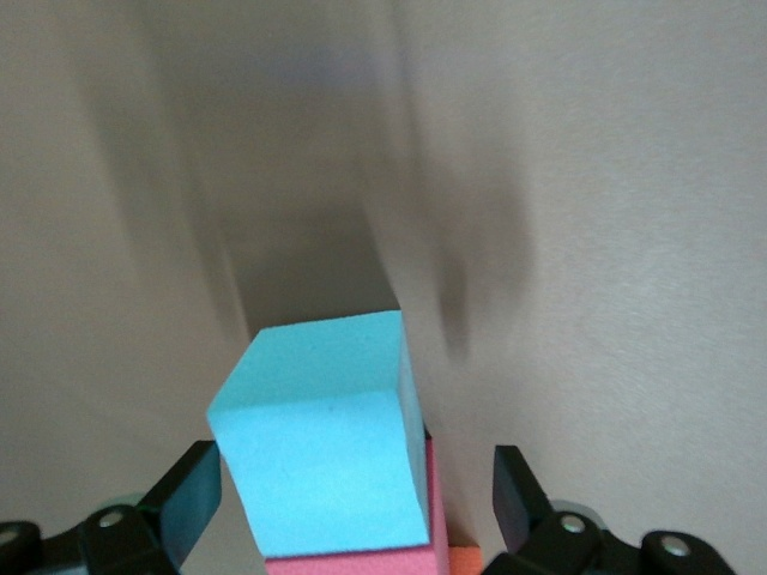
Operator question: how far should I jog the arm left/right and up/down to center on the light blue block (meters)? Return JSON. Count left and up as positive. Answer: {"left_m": 0.010, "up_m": 0.031}
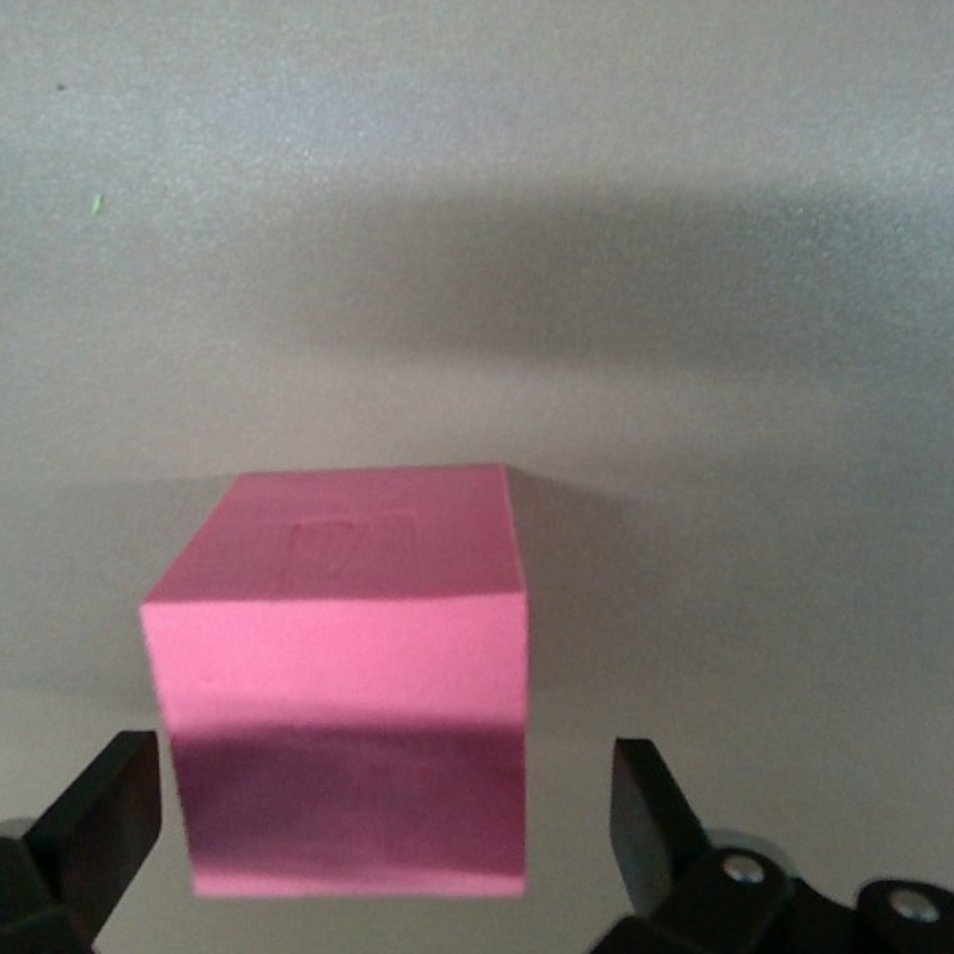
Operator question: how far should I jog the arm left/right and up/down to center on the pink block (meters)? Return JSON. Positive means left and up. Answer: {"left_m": 0.005, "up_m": 0.044}
